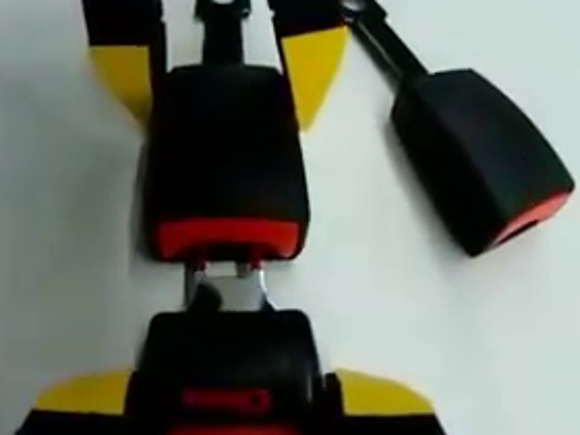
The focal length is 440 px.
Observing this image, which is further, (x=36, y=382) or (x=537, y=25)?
(x=537, y=25)

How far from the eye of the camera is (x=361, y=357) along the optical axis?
14.3cm

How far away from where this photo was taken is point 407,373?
14.2cm

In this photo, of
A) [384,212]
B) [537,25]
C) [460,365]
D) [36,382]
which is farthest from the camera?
[537,25]

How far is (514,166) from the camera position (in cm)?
14.7

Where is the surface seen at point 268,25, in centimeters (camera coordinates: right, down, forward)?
(-0.9, -9.7, 20.8)

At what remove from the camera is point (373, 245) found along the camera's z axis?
161 millimetres

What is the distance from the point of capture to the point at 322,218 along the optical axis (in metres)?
0.163

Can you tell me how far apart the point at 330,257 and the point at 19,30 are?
0.661ft

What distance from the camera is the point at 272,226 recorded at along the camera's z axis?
13.0 centimetres

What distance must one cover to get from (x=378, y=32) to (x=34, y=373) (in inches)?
8.36

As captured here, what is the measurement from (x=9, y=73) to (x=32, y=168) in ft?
0.213

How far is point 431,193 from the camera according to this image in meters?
0.174

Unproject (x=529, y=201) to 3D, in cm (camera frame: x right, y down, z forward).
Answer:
(8.6, -0.4, 14.0)

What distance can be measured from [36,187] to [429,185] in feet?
0.521

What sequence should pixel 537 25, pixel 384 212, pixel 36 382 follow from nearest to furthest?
pixel 36 382 → pixel 384 212 → pixel 537 25

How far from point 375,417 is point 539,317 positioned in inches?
4.27

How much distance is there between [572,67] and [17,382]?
338 millimetres

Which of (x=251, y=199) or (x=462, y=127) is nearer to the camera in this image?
(x=251, y=199)

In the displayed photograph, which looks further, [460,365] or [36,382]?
[460,365]

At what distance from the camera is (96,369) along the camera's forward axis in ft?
0.420

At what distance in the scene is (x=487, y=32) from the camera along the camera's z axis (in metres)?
0.233

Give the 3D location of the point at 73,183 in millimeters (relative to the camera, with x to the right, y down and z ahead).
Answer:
(-84, -13, 156)
